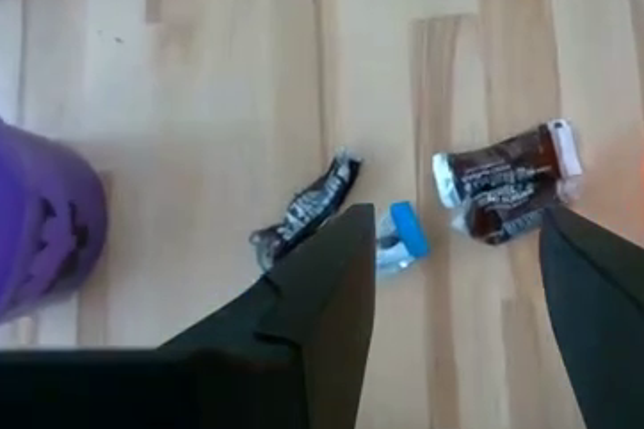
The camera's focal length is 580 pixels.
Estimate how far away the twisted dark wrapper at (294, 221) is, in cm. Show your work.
Actual size ≈ 8.1 cm
Edges: (256, 258), (360, 160)
Size in pixels = √((360 − 256)² + (258 − 160)²) = 143 px
Depth = focal length × actual size / size in pixels = 580 × 8.1 / 143 = 32.9 cm
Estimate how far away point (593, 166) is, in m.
0.323
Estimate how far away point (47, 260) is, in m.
0.309
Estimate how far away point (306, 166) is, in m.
0.349
